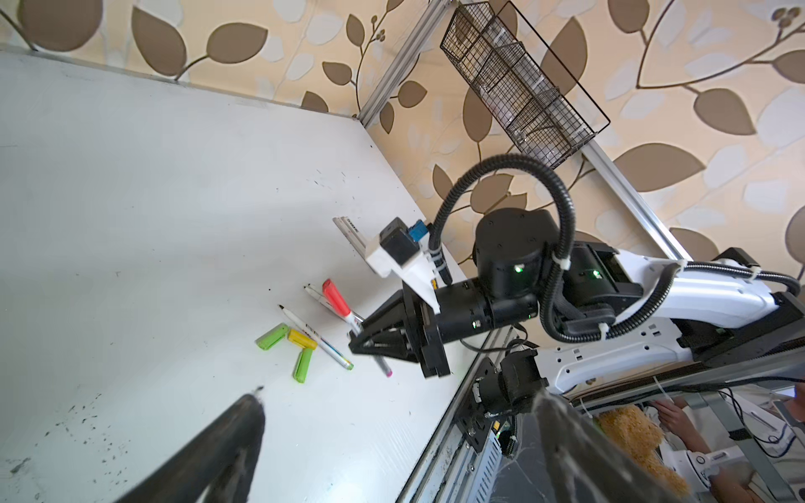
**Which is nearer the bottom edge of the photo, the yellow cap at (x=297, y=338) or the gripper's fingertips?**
The gripper's fingertips

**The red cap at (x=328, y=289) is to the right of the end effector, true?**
No

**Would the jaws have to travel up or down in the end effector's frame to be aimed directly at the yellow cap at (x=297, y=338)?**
Down

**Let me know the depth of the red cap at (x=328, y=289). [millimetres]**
427 millimeters

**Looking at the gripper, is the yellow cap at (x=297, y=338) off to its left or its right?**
Left

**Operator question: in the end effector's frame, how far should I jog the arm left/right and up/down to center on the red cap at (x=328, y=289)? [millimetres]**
Left by 107 millimeters / down by 152 millimeters

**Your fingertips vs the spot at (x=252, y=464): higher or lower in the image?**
Higher

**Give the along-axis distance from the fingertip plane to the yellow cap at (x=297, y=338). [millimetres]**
234 millimeters

